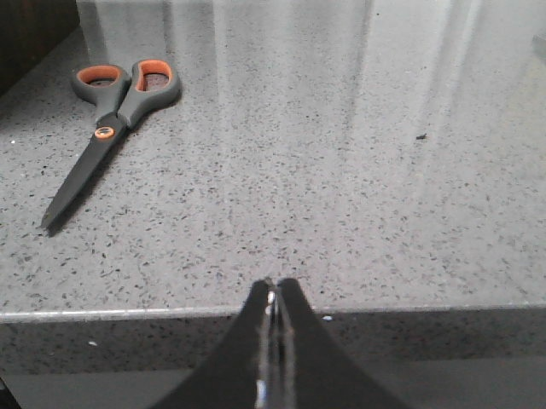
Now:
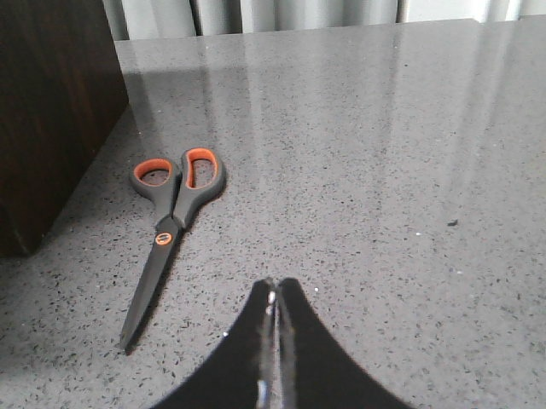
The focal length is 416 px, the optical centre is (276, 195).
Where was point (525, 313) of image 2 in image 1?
[494, 212]
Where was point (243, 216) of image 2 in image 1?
[198, 123]
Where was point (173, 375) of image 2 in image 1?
[103, 256]
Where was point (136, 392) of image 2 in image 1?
[57, 270]
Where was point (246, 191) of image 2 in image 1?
[204, 102]
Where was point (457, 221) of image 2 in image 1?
[426, 135]
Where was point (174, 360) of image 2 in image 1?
[106, 243]
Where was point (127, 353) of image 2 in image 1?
[50, 235]
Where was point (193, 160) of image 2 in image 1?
[146, 73]
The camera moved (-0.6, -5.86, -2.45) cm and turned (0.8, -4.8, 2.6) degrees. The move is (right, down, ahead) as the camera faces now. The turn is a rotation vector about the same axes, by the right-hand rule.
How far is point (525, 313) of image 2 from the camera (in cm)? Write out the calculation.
In image 1: (494, 212)
Lens distortion: small
With the camera's turn undone = (494, 212) rotated by (-0.8, 4.8, -2.6) degrees = (541, 208)
Shift in y = 208 - 313 = -105 px
Pixels from centre = 208 - 195 = 13 px
Depth = (focal length * move down - pixels from centre * move ahead) / shift = (416 * (-5.86) - 13 * (-2.45)) / (-105) = (-2437.76 - (-31.85)) / (-105) = -2405.91 / (-105) = 22.9 cm
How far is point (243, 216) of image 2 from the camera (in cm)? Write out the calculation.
In image 1: (198, 123)
Lens distortion: small
With the camera's turn undone = (198, 123) rotated by (-0.8, 4.8, -2.6) degrees = (231, 133)
Shift in y = 133 - 216 = -83 px
Pixels from centre = 133 - 195 = -62 px
Depth = (focal length * move down - pixels from centre * move ahead) / shift = (416 * (-5.86) - (-62) * (-2.45)) / (-83) = (-2437.76 - 151.9) / (-83) = -2589.66 / (-83) = 31.2 cm
